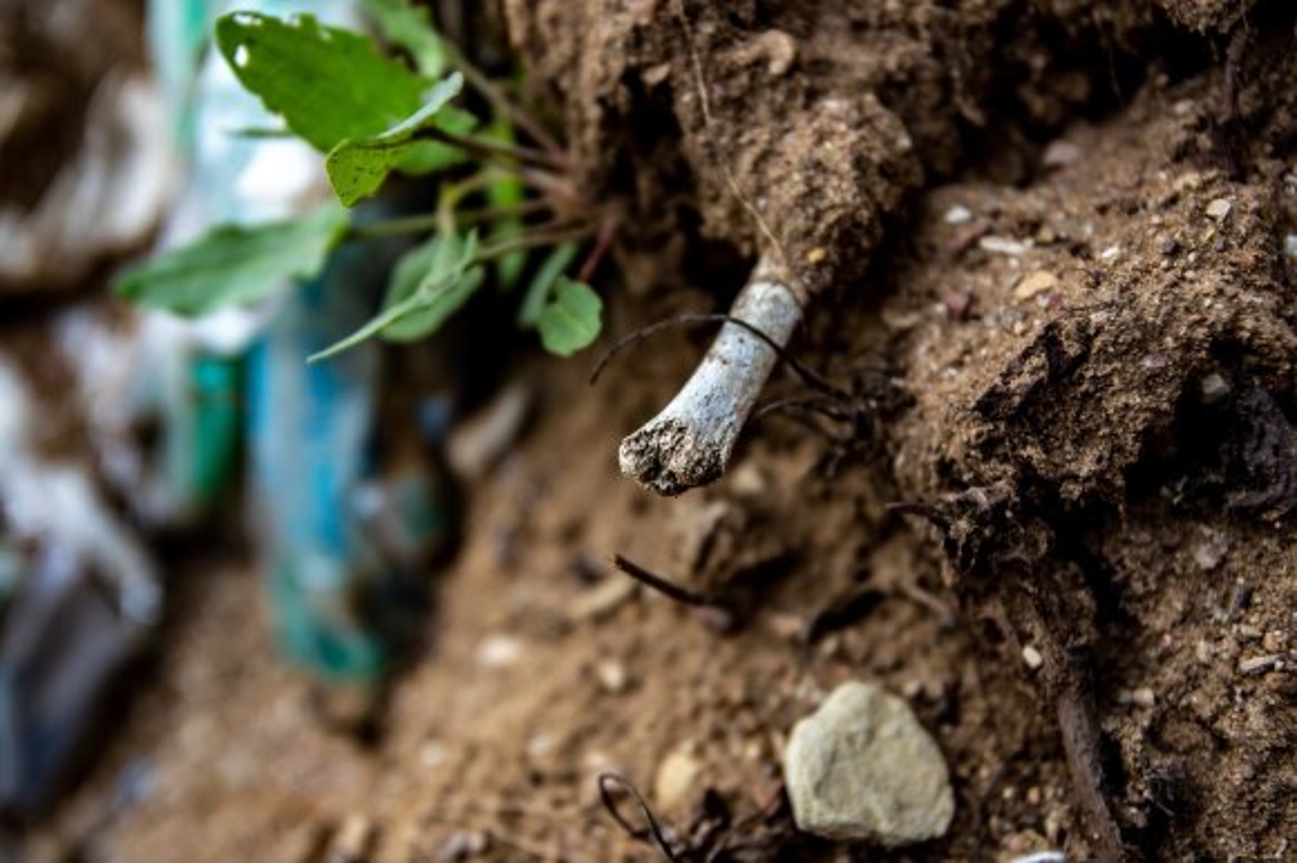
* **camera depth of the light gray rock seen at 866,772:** 35.9 centimetres
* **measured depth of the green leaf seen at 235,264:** 43.0 centimetres
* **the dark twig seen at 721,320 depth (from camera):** 35.7 centimetres
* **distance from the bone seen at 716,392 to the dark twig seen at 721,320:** 3.0 centimetres
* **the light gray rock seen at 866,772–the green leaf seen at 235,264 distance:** 19.1 centimetres
